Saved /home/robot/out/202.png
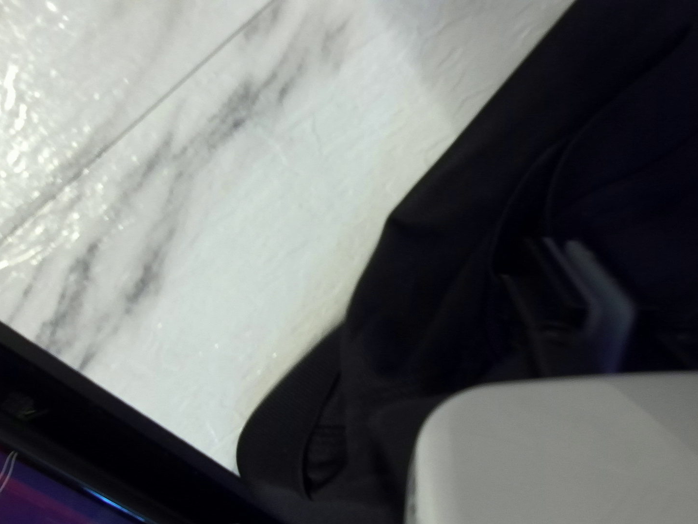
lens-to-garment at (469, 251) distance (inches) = 8
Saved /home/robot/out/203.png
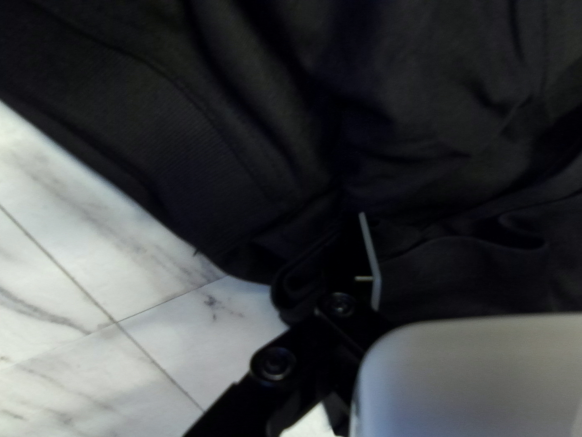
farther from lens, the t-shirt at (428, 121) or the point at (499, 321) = t-shirt at (428, 121)
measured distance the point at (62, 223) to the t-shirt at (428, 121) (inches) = 5
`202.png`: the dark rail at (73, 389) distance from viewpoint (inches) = 7
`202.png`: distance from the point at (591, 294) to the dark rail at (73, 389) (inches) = 7
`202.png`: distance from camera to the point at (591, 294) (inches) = 5
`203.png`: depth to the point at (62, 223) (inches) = 6
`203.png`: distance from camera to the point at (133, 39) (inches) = 5
